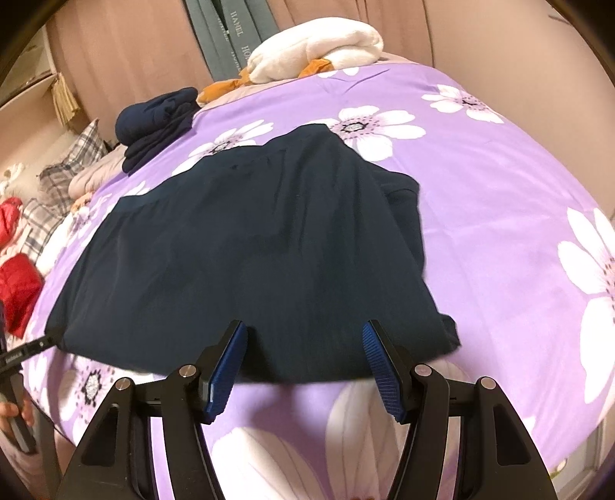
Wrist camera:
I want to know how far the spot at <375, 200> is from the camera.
0.171 m
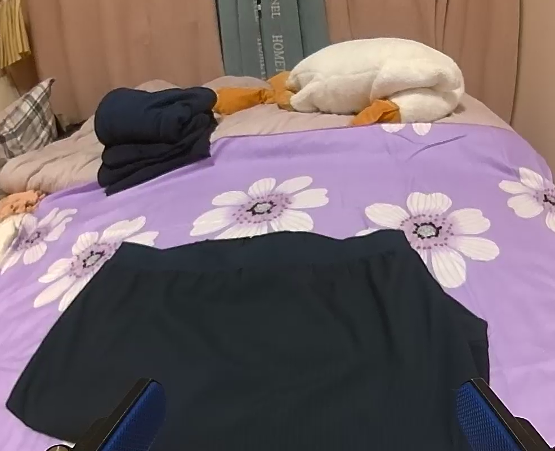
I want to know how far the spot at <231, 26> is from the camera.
1.314 m
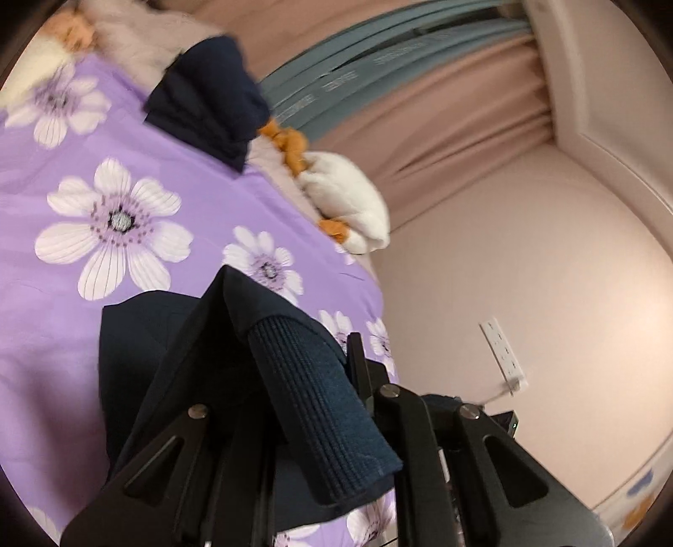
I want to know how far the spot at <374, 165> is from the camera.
1.433 m
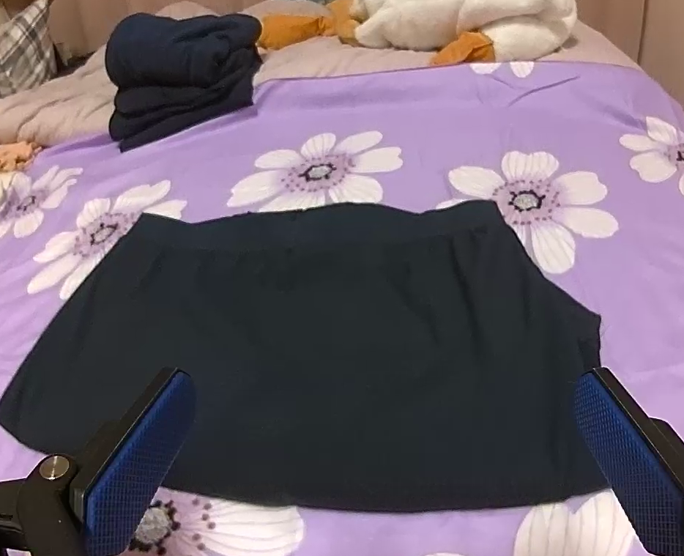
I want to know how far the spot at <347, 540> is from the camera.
0.277 m
